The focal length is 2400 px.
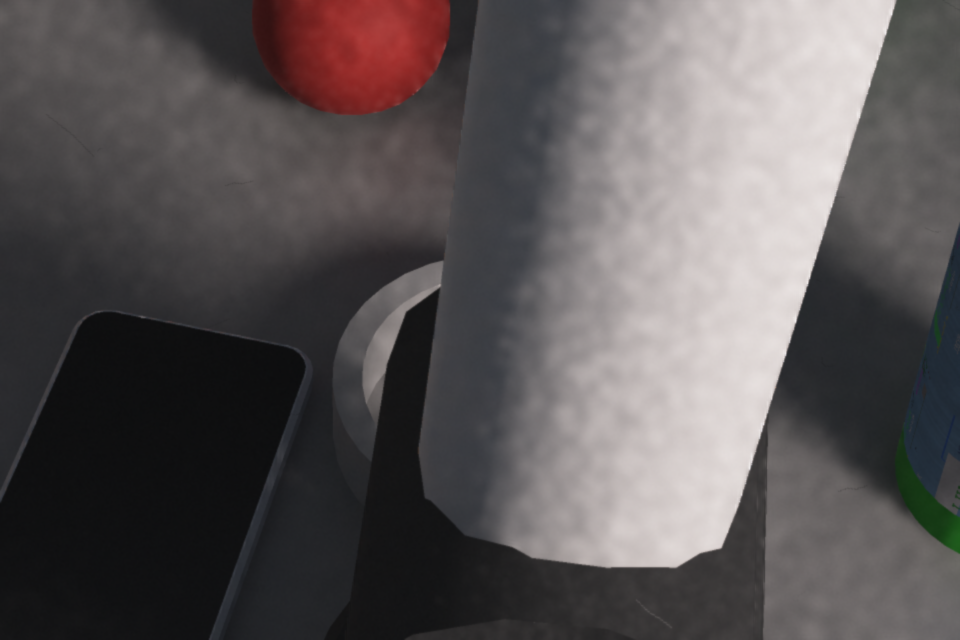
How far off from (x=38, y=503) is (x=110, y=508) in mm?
20

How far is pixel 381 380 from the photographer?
70.2 centimetres

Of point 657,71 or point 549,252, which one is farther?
point 549,252

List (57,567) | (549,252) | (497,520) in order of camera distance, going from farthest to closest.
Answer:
(57,567) → (497,520) → (549,252)

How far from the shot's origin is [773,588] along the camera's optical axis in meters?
0.66

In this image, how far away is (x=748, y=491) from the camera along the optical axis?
524 millimetres

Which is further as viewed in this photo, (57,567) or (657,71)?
(57,567)

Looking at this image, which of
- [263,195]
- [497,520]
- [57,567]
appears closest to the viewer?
[497,520]

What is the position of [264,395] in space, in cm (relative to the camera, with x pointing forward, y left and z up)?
(68.6, 6.1, -2.2)

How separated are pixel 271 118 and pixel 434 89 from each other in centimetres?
5.4

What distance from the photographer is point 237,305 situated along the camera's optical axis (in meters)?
0.72

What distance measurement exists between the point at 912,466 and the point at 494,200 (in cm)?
27.8

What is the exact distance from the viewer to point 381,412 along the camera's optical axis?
558 millimetres

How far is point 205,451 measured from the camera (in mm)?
672

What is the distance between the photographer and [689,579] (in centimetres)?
49.1

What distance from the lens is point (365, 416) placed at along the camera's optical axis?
2.173 ft

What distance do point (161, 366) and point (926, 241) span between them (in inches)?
9.42

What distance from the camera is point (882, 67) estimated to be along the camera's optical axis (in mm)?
796

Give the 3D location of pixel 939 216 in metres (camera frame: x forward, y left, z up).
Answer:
(0.753, -0.144, 0.032)

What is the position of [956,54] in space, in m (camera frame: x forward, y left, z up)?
(0.801, -0.159, 0.088)

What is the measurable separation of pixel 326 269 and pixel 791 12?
0.37 m

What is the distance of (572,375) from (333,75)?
315 mm
